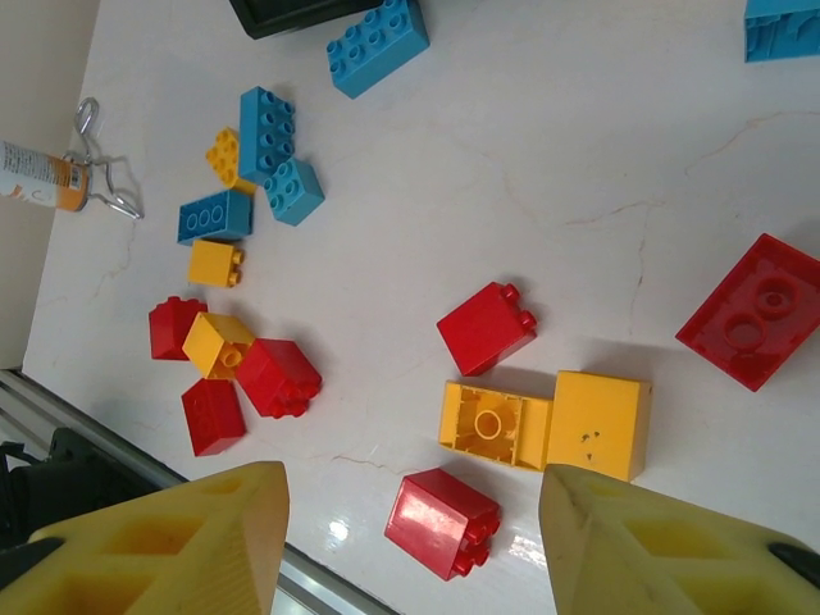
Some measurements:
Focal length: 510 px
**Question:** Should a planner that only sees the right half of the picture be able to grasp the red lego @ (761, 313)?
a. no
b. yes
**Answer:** b

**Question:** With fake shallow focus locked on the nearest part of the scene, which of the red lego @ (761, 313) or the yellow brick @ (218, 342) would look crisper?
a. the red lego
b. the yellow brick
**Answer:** a

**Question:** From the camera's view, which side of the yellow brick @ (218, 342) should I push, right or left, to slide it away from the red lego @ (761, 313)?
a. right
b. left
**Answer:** a

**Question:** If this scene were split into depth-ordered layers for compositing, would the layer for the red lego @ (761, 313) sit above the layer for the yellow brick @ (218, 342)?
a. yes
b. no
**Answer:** a

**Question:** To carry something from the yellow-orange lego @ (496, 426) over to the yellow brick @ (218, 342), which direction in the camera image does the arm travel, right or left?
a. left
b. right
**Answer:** a

